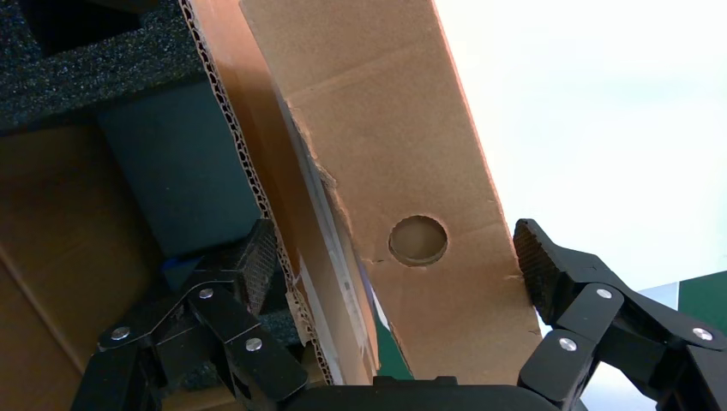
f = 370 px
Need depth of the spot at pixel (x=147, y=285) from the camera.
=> ~44.5 cm
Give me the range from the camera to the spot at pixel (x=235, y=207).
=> ~43.3 cm
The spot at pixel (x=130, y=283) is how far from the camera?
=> ~42.7 cm
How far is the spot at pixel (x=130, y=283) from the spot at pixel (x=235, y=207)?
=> ~14.9 cm
